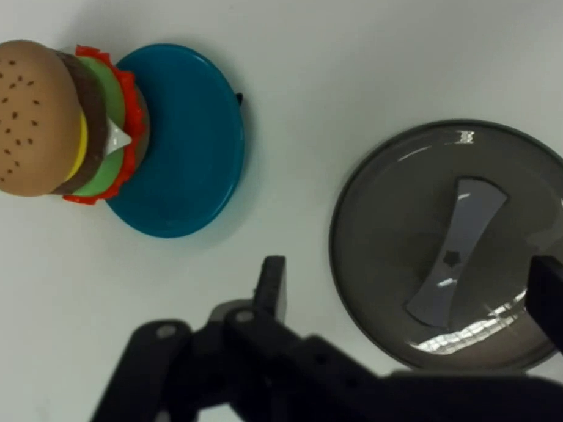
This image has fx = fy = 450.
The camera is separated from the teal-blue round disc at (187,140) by 0.24 m.
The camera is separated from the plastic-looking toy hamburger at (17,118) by 0.19 m.
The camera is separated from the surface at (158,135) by 0.25 m.
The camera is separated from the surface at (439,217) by 0.19 m.
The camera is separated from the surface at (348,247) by 0.21 m.
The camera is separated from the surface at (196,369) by 0.11 m.
